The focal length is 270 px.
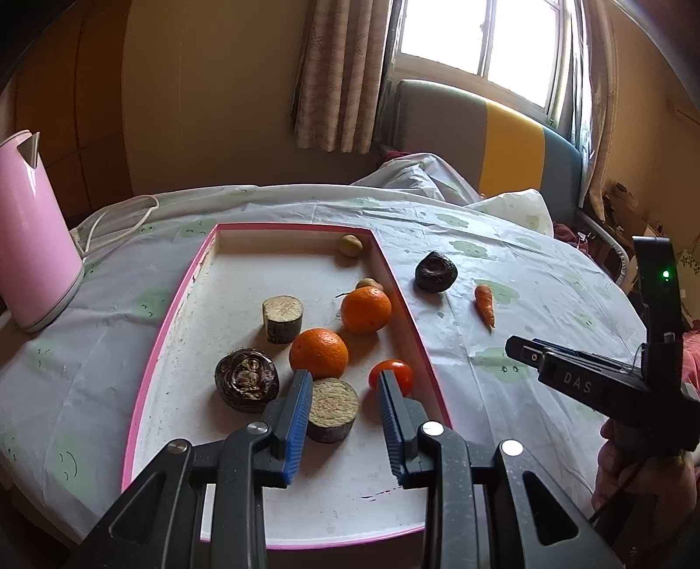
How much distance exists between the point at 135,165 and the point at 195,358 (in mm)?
1663

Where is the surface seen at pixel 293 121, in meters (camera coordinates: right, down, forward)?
(-0.228, -0.829, 0.994)

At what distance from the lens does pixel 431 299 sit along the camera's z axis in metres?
0.279

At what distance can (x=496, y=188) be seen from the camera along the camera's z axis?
1000 mm

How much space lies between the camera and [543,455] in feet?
0.483

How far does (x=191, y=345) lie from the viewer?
19.0 centimetres

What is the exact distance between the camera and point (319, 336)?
170 mm

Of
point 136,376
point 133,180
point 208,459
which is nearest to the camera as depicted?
point 208,459

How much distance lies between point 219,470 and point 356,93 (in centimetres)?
113.1

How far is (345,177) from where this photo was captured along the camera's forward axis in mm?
1160

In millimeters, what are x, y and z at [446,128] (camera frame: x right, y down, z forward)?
(413, -718, 864)

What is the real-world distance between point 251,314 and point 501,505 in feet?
0.722

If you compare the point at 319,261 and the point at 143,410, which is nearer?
the point at 143,410

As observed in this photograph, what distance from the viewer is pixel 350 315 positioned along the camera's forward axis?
208 mm

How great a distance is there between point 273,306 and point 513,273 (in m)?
0.345

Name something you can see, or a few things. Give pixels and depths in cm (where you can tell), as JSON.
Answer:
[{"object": "red tomato", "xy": [403, 371], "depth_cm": 17.5}, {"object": "dark bulb", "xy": [246, 378], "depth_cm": 15.3}, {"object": "pink-rimmed tray", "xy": [174, 306], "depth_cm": 18.2}, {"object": "pink kettle", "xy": [31, 236]}]

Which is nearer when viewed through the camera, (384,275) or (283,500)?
(283,500)

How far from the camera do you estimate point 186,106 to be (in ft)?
2.932
